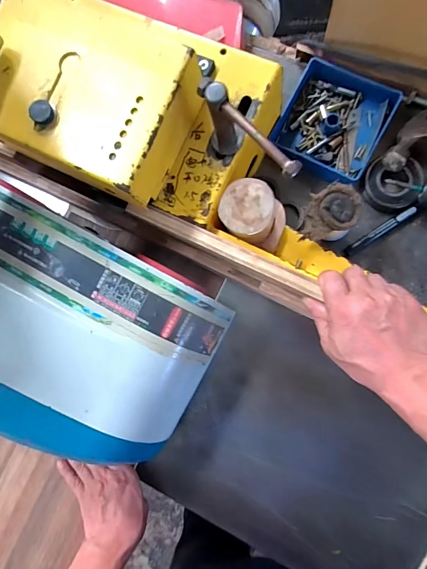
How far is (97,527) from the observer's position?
1.571 ft

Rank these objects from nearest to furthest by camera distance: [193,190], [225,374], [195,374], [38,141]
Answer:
[38,141] → [193,190] → [195,374] → [225,374]

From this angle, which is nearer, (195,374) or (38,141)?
(38,141)

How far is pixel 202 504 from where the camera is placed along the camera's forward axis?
524 millimetres

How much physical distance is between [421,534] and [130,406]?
0.430 meters

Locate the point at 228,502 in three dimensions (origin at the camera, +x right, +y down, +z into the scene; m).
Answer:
(0.022, 0.306, 0.520)

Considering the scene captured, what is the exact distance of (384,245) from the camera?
0.524m

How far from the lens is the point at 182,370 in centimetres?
43.5

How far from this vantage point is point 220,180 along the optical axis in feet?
1.366

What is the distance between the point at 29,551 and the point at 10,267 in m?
0.436

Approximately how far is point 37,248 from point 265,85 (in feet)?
1.045

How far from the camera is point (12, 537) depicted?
55.2 centimetres

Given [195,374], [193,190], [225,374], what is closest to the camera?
[193,190]

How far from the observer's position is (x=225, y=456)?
527mm

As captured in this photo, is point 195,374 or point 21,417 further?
point 195,374

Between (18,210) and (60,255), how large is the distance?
0.076m

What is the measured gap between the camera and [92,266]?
41.1cm

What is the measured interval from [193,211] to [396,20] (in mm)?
360

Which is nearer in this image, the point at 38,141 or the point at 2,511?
the point at 38,141

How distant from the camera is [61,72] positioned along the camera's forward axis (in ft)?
1.217

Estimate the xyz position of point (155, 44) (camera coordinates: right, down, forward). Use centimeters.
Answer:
(-5.7, -23.4, 36.1)

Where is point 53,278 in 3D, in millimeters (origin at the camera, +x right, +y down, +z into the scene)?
(-180, -7, 416)

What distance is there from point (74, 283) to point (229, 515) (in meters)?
0.383
